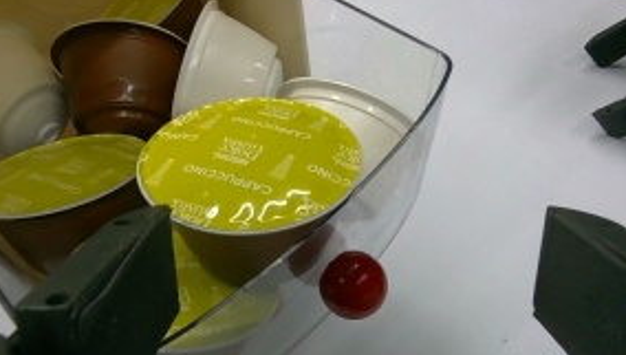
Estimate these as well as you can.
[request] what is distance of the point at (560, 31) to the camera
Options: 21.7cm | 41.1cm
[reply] 41.1cm
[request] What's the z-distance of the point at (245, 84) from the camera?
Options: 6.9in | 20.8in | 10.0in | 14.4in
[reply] 6.9in
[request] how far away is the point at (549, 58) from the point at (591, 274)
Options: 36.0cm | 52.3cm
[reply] 36.0cm
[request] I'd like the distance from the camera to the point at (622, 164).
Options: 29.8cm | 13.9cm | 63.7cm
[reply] 29.8cm
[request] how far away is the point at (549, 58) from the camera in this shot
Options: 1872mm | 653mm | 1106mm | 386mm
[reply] 386mm
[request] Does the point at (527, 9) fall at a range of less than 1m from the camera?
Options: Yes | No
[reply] Yes
